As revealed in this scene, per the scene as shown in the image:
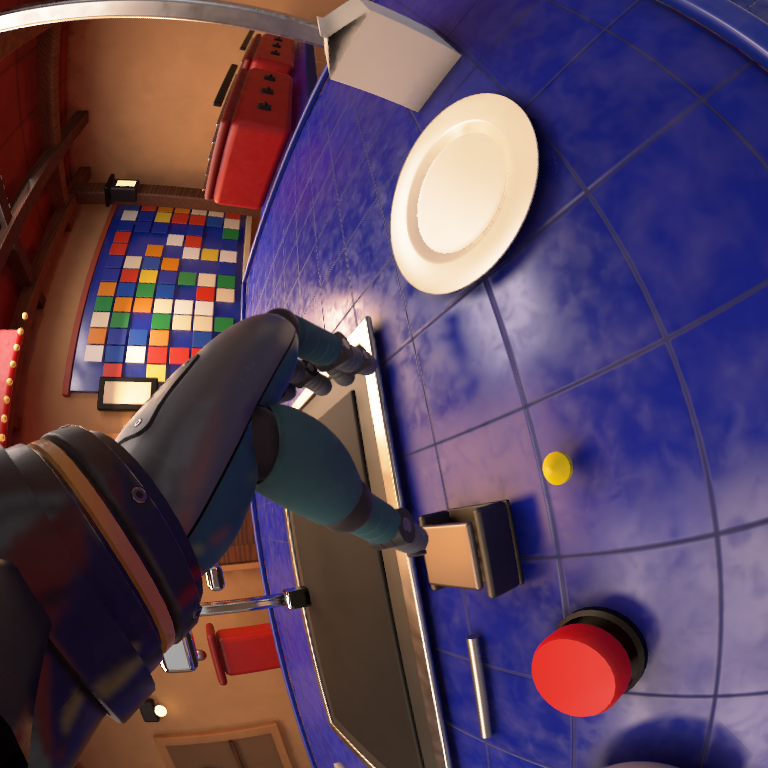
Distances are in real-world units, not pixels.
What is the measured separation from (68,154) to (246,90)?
11.918ft

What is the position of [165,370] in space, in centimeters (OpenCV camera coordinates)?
(-222.1, -13.7, 316.4)

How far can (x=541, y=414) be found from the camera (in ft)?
1.08

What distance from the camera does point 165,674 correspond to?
6.860ft

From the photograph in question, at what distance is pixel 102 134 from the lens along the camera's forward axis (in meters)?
2.65

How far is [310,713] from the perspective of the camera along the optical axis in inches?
43.63

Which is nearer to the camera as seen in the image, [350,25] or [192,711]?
[350,25]

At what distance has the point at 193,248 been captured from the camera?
3.78m

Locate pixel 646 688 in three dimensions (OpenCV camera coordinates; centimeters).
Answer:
(24.1, 28.0, 17.6)

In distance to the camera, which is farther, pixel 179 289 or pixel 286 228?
pixel 179 289

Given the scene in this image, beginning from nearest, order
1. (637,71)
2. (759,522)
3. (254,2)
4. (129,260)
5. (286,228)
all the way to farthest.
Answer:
(759,522)
(637,71)
(286,228)
(254,2)
(129,260)

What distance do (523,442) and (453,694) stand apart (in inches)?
16.63

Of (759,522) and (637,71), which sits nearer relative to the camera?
(759,522)

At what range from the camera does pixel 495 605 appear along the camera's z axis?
0.36 metres

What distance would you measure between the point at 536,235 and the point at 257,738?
4.25 m

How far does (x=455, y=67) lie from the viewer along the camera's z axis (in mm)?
417

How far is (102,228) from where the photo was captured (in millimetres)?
3288

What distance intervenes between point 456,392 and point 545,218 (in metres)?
0.23

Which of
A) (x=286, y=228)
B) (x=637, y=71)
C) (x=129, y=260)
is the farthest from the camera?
(x=129, y=260)

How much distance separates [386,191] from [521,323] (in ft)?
1.35

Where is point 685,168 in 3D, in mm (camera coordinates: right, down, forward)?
(249, -178, 181)

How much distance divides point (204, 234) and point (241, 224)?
22.24 inches

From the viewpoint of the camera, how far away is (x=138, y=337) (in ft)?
10.21
